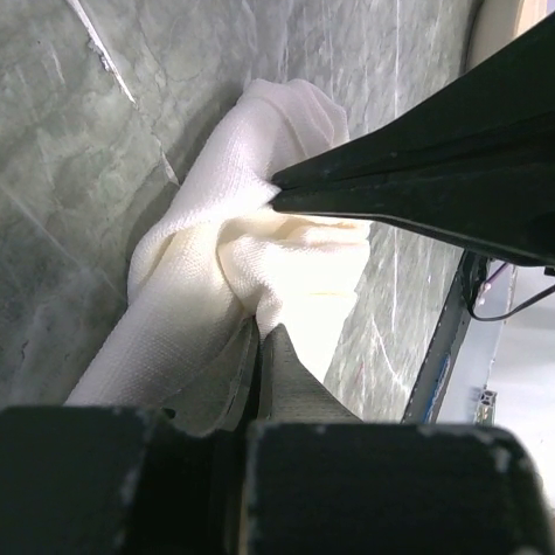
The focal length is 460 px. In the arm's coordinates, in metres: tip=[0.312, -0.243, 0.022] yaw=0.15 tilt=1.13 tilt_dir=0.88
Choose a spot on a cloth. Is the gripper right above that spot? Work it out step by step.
Cloth: at (223, 259)
Spot straight below the gripper: (234, 324)
Gap right in the picture ~ -0.019 m
Gap up in the picture ~ 0.027 m
Picture right, in the arm's axes = (cos(yaw), sin(yaw)) = (cos(0.15), sin(0.15)) = (0.989, 0.149)
Picture up, in the arm's axes = (-sin(yaw), cos(yaw)) = (-0.149, 0.989)
Move = gap right * picture right + gap up * picture up = -0.019 * (0.989, 0.149) + 0.027 * (-0.149, 0.989) = (-0.023, 0.024) m
Target = tip + move = (0.312, -0.243) + (-0.023, 0.024) = (0.289, -0.219) m
Length of the move = sqrt((-0.023)**2 + 0.024**2) = 0.033 m
Lined up (within 0.02 m)? 0.033 >= 0.02, so no
